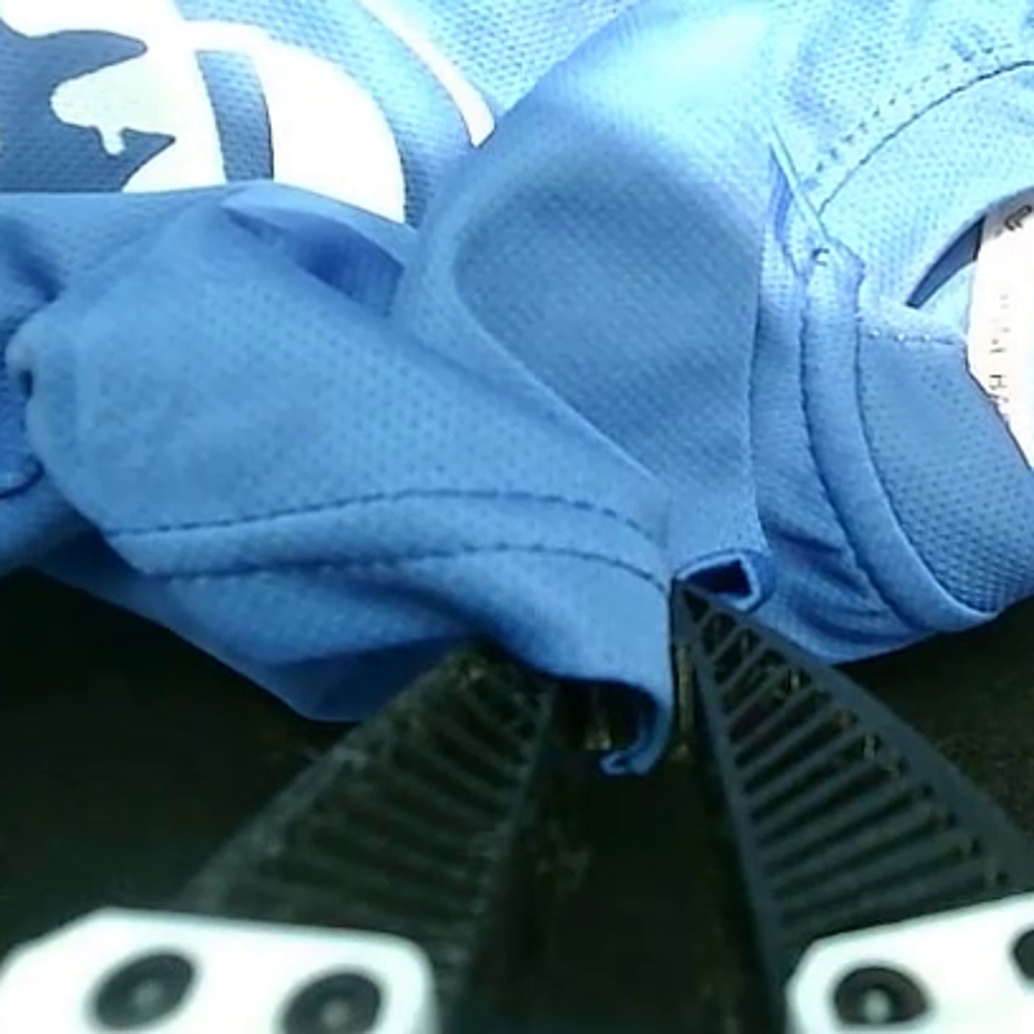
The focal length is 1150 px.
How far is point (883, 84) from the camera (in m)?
0.16
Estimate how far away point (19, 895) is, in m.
0.20
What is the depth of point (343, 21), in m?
0.16
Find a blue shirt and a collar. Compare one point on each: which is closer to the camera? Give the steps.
Blue shirt: pixel (518, 300), depth ≈ 13.7 cm
Collar: pixel (1004, 328), depth ≈ 16.0 cm
Comparison: 13.7 < 16.0
Closer to the camera: blue shirt
